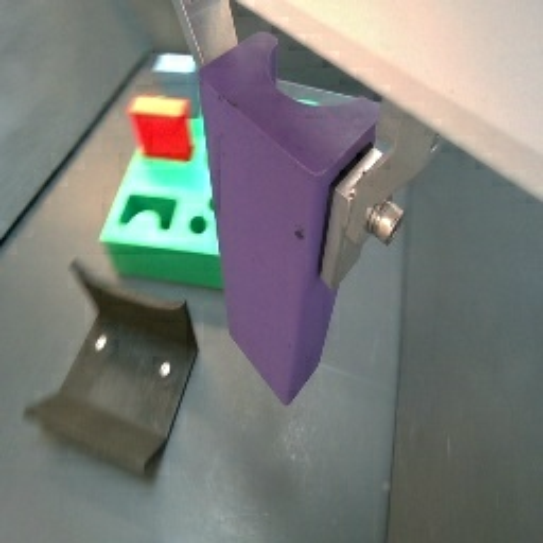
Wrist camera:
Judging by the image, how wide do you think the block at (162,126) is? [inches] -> About 2.6 in across.
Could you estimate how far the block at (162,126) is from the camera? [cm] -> The depth is 39.0 cm.
